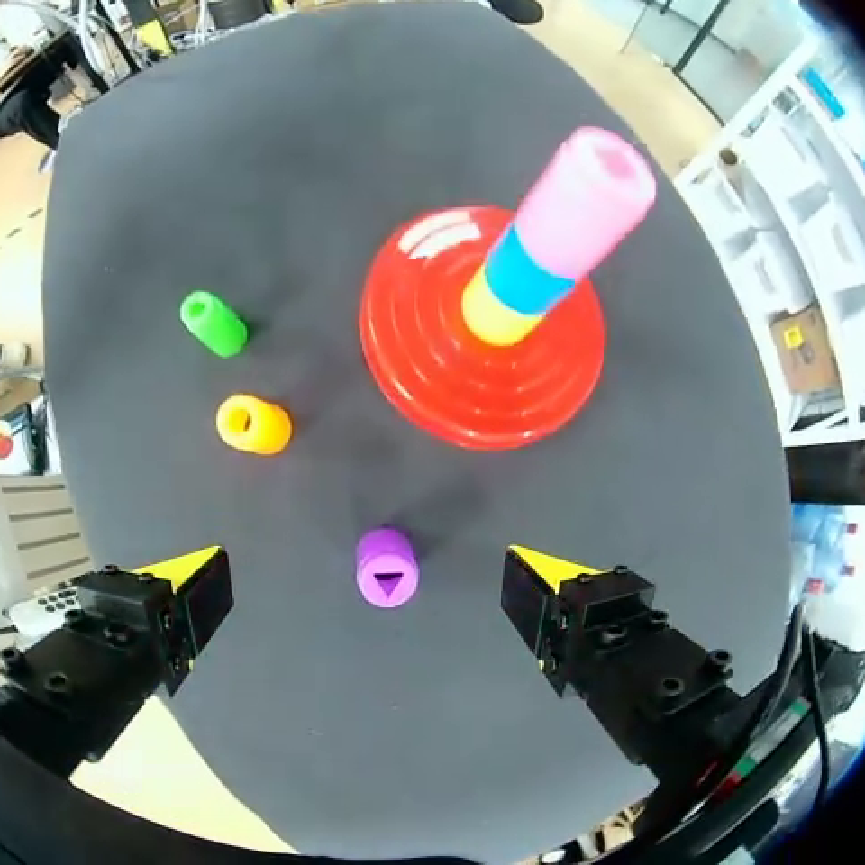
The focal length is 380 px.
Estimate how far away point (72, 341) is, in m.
0.24
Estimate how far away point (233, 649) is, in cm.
21.9
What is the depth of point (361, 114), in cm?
26.6
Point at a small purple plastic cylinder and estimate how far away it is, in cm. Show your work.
Location: (388, 568)
Endpoints: (357, 568), (417, 568)
Size in pixels = 417 - 357 = 60 px
Physical size ≈ 2.9 cm
Distance = focal length × physical size / size in pixels = 380 × 2.9 / 60 = 18.4 cm
